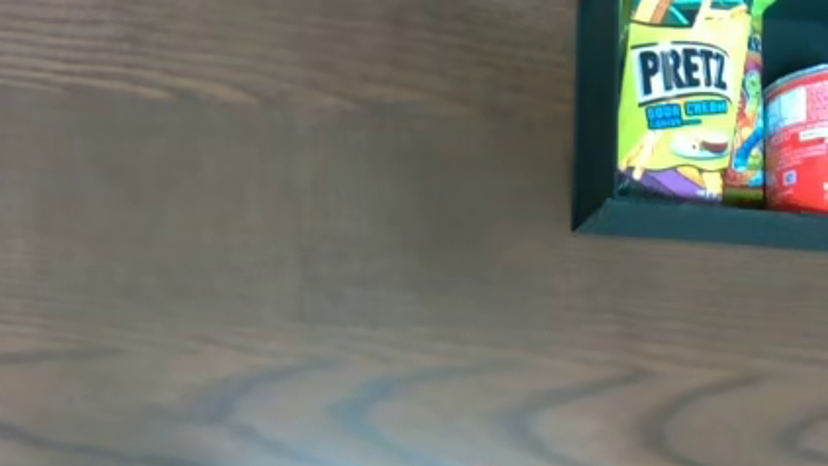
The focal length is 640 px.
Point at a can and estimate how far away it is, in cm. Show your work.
Location: (823, 102)
Opposite edges: (827, 65), (827, 212)
Size in the image = 212 - 65 = 147 px
True size ≈ 9.6 cm
Depth = focal length · true size / size in the image = 640 · 9.6 / 147 = 41.8 cm
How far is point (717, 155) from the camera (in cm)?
39.5
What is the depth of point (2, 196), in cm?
43.7
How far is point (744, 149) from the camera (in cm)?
42.4
